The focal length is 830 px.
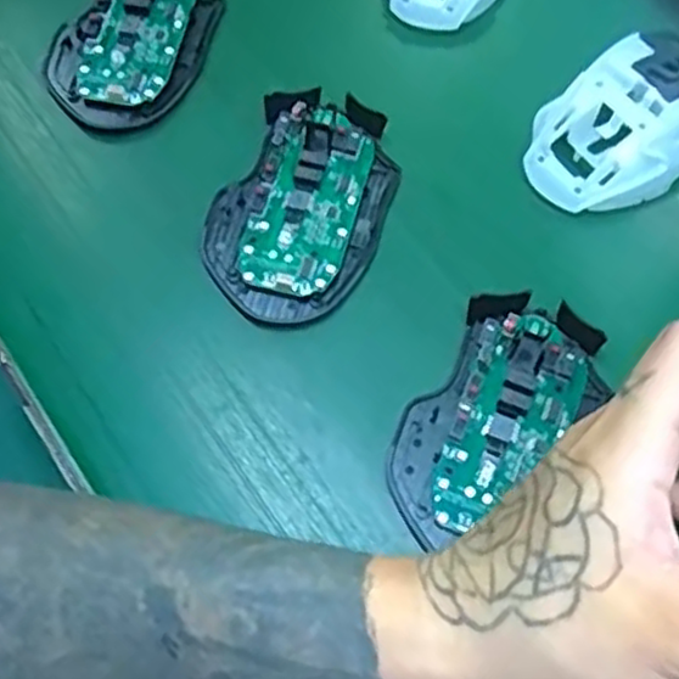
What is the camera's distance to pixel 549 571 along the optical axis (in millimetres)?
222

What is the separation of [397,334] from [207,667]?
164 millimetres

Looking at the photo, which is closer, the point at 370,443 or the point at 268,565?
the point at 268,565

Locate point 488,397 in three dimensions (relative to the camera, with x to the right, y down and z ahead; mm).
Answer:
(61, 24, 337)

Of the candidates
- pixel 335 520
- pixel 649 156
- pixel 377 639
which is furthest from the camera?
pixel 649 156

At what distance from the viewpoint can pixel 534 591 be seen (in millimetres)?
221

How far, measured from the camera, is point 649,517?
222mm

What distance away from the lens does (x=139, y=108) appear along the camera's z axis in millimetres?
409

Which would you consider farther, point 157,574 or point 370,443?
point 370,443

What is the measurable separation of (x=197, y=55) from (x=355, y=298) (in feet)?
0.525

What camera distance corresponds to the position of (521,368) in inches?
13.74

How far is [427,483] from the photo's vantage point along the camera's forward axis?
32.7cm

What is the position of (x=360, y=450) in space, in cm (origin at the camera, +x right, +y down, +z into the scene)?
(0.9, 4.6, 33.7)

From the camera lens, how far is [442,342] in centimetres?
35.7

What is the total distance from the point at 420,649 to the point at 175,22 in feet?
1.102

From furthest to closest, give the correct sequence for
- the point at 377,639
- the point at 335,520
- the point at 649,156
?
the point at 649,156 → the point at 335,520 → the point at 377,639

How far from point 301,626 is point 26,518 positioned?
0.306 feet

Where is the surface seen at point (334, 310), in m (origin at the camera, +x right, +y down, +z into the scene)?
(-0.002, -0.012, 0.365)

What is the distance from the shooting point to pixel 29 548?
25.2 centimetres

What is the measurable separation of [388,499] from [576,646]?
124mm

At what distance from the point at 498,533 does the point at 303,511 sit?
0.105m

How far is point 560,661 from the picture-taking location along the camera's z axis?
215 millimetres

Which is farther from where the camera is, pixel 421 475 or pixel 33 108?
pixel 33 108
